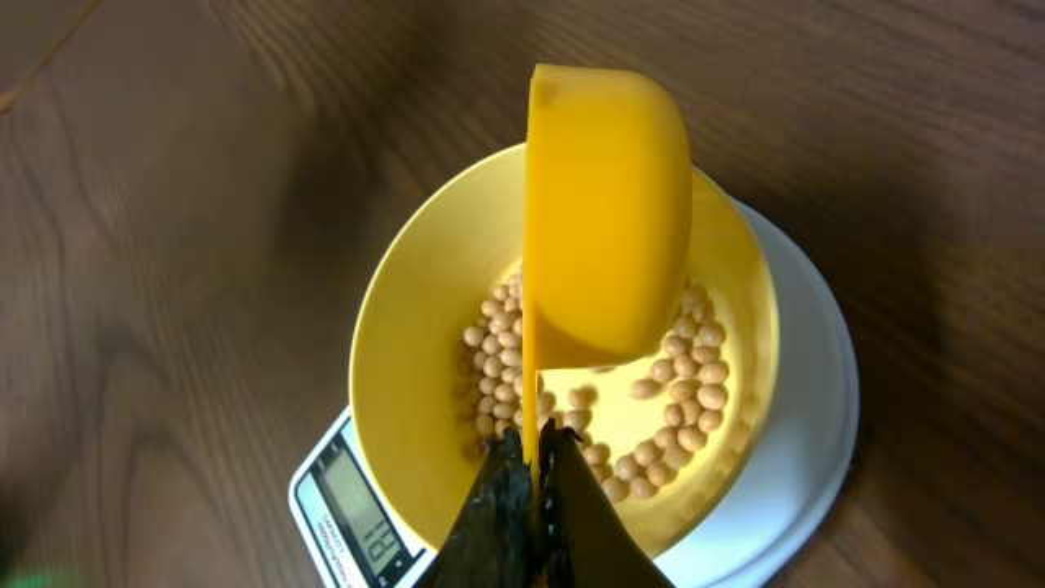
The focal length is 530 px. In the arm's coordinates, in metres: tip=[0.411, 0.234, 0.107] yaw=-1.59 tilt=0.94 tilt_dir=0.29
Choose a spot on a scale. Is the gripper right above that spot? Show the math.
Scale: at (368, 552)
Spot straight below the gripper: (605, 507)
Error right in the picture ~ -0.108 m
Error up in the picture ~ -0.013 m
Picture right, in the arm's axes = (cos(yaw), sin(yaw)) = (cos(-1.59), sin(-1.59)) = (-0.019, -1.000)
Picture up, in the arm's axes = (-sin(yaw), cos(yaw)) = (1.000, -0.019)
Move = error right * picture right + error up * picture up = -0.108 * (-0.019, -1.000) + (-0.013) * (1.000, -0.019) = (-0.011, 0.108) m
Target = tip + move = (0.411, 0.234) + (-0.011, 0.108) = (0.400, 0.342) m
Distance to move = sqrt((-0.011)**2 + 0.108**2) = 0.109 m
Lined up (within 0.02 m)? 0.109 >= 0.02, so no
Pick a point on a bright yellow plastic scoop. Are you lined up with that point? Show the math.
Bright yellow plastic scoop: at (608, 147)
Spot straight below the gripper: (605, 507)
Error right in the picture ~ 0.025 m
Error up in the picture ~ 0.054 m
Picture right, in the arm's axes = (cos(yaw), sin(yaw)) = (cos(-1.59), sin(-1.59)) = (-0.019, -1.000)
Picture up, in the arm's axes = (-sin(yaw), cos(yaw)) = (1.000, -0.019)
Move = error right * picture right + error up * picture up = 0.025 * (-0.019, -1.000) + 0.054 * (1.000, -0.019) = (0.054, -0.026) m
Target = tip + move = (0.411, 0.234) + (0.054, -0.026) = (0.465, 0.208) m
Distance to move = sqrt(0.054**2 + (-0.026)**2) = 0.060 m
Lined up (within 0.02 m)? 0.060 >= 0.02, so no
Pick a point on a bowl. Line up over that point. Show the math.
Bowl: at (454, 252)
Spot straight below the gripper: (605, 507)
Error right in the picture ~ -0.043 m
Error up in the picture ~ 0.080 m
Picture right, in the arm's axes = (cos(yaw), sin(yaw)) = (cos(-1.59), sin(-1.59)) = (-0.019, -1.000)
Picture up, in the arm's axes = (-sin(yaw), cos(yaw)) = (1.000, -0.019)
Move = error right * picture right + error up * picture up = -0.043 * (-0.019, -1.000) + 0.080 * (1.000, -0.019) = (0.081, 0.041) m
Target = tip + move = (0.411, 0.234) + (0.081, 0.041) = (0.492, 0.275) m
Distance to move = sqrt(0.081**2 + 0.041**2) = 0.091 m
Lined up to begin with (within 0.02 m)? 0.091 >= 0.02, so no
